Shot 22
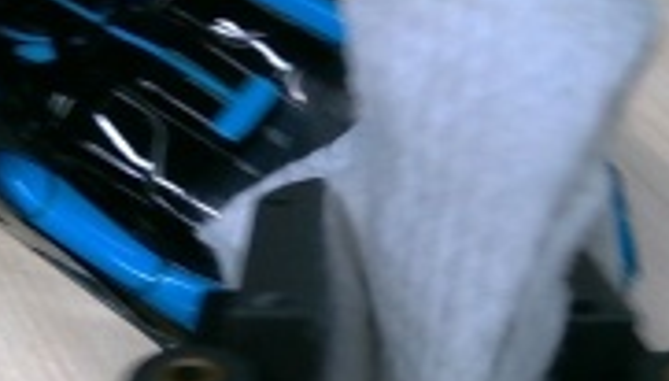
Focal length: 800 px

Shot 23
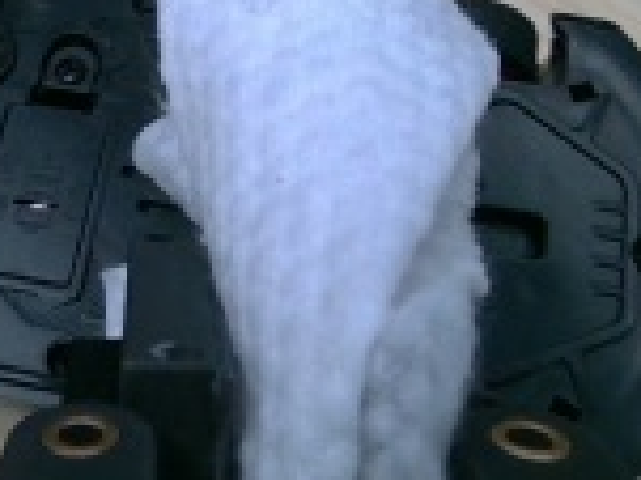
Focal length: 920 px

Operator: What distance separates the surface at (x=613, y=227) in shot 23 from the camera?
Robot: 10.4cm
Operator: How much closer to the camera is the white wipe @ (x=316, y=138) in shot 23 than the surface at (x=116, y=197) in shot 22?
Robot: 4.5cm
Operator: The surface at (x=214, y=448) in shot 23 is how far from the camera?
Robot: 7.7cm
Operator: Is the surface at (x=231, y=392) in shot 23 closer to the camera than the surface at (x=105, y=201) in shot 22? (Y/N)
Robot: Y
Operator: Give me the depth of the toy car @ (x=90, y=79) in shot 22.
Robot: 13.3cm
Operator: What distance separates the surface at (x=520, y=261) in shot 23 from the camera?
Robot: 10.2cm
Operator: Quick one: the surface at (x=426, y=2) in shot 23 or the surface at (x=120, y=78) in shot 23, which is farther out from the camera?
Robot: The surface at (x=120, y=78) in shot 23
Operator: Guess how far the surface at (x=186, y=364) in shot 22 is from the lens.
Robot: 6.9cm
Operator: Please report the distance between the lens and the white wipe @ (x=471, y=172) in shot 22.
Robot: 8.5cm
